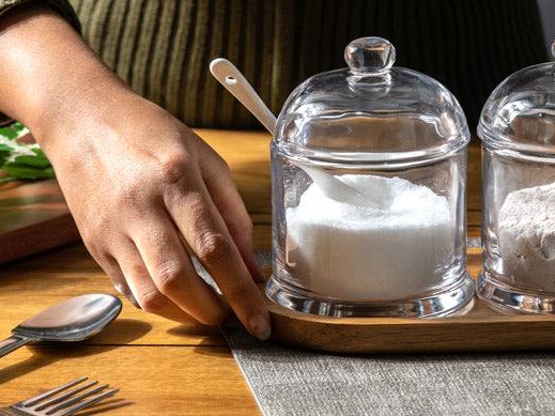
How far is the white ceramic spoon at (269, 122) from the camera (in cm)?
102.6
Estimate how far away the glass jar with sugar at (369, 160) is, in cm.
102.1
